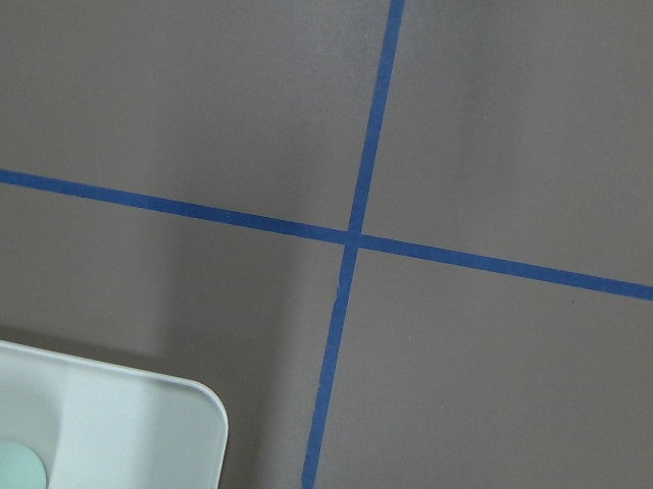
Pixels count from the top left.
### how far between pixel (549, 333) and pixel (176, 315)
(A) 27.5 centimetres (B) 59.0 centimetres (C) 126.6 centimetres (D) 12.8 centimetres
(A)

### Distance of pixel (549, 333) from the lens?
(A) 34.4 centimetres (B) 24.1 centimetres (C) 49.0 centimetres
(A)

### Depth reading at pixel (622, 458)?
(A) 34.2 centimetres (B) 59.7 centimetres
(A)

